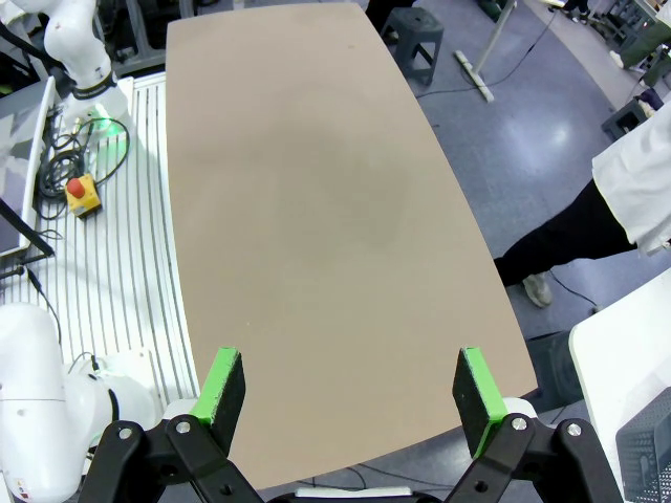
(1) Need depth of the spot at (x=124, y=199) from the camera.
[1] 1210 mm
[2] 824 mm
Solution: [2]
(2) what depth is the spot at (x=442, y=403) at
[1] 1129 mm
[2] 619 mm
[3] 340 mm
Solution: [2]
(3) Estimate the real-world distance between the spot at (x=599, y=41) and the spot at (x=450, y=453).
[1] 7165 mm
[2] 4503 mm
Solution: [2]
(4) The spot at (x=609, y=60): more than 1000 mm from the lens or not?
[1] Yes
[2] No
Solution: [1]
